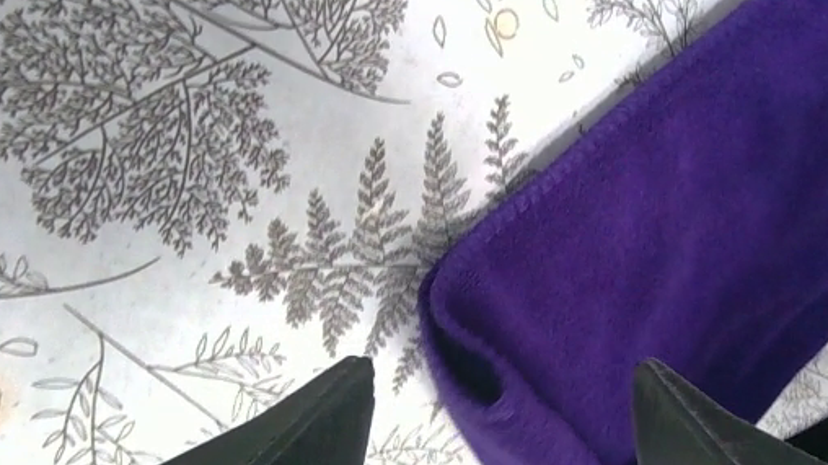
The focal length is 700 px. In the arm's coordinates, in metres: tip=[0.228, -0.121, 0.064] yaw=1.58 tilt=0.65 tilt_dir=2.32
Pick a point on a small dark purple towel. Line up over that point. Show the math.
Small dark purple towel: pixel (704, 235)
Spot straight below the gripper: (397, 268)
Error right in the image ≈ 0.105 m
Error up in the image ≈ -0.007 m (measured in the arm's xy plane; from this camera angle, the point appears above the landing spot)
Image right, in the arm's axes = (cos(yaw), sin(yaw)) = (cos(1.58), sin(1.58)) = (-0.009, 1.000)
Image up, in the arm's axes = (-sin(yaw), cos(yaw)) = (-1.000, -0.009)
Move = error right * image right + error up * image up = 0.105 * (-0.009, 1.000) + (-0.007) * (-1.000, -0.009) = (0.006, 0.105) m
New position = tip + move = (0.228, -0.121) + (0.006, 0.105) = (0.234, -0.016) m
Distance to move = sqrt(0.006^2 + 0.105^2) = 0.105 m
Already lined up (within 0.02 m)? 0.105 >= 0.02, so no
